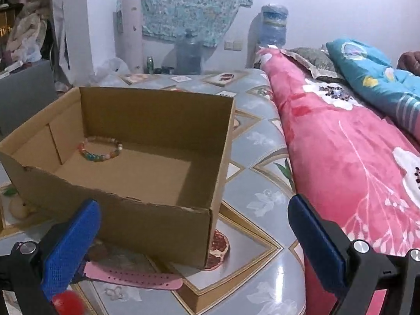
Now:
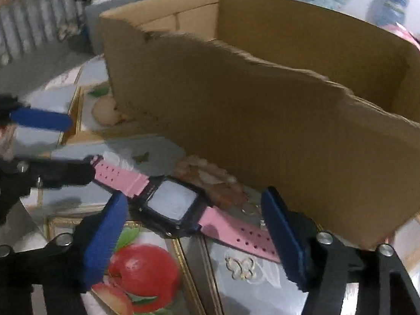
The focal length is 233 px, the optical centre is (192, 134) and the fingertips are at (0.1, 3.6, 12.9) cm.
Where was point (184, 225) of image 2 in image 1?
[76, 275]
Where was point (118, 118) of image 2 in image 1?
[27, 212]
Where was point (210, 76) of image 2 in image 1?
[62, 191]
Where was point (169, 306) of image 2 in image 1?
out of view
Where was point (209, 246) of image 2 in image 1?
[94, 284]
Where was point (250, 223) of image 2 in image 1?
[114, 266]
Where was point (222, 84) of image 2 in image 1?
[69, 195]
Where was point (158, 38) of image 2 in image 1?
[31, 171]
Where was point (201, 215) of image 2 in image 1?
[84, 268]
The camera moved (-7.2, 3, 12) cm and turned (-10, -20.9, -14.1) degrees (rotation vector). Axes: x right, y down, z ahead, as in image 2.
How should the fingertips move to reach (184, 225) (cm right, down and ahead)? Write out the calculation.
In image 1: (76, 275)
Lens distortion: too large to triangulate
Depth ≈ 15.1 cm
Right of the camera ≈ -0.6 cm
Down from the camera ≈ 6.2 cm
From the fingertips = (right, down, depth) − fingertips = (-0.6, 6.2, 15.1) − (0.1, 3.6, 12.9) = (-0.7, 2.6, 2.2) cm
Between the fingers? no
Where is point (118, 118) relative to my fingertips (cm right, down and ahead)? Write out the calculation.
In image 1: (27, 212)
Lens distortion: too large to triangulate
Depth ≈ 26.5 cm
Right of the camera ≈ -8.7 cm
Down from the camera ≈ -1.9 cm
From the fingertips = (right, down, depth) − fingertips = (-8.7, -1.9, 26.5) − (0.1, 3.6, 12.9) = (-8.8, -5.5, 13.6) cm
Between the fingers? no
